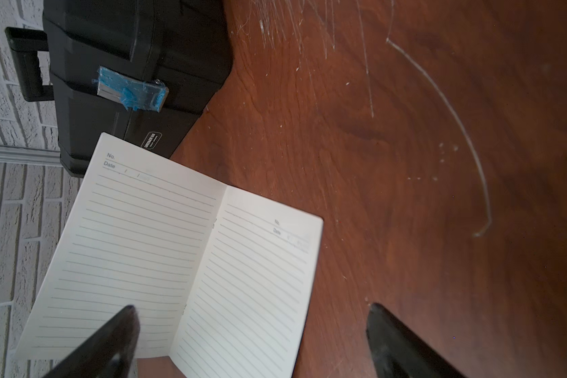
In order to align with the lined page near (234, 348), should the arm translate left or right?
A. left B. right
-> A
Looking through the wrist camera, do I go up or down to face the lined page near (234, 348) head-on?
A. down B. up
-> A
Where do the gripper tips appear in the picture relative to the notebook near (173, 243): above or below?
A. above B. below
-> B
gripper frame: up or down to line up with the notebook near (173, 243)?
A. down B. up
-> A
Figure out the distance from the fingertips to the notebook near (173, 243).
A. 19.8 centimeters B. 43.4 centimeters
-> A
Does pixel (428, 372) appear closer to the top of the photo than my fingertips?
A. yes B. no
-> B
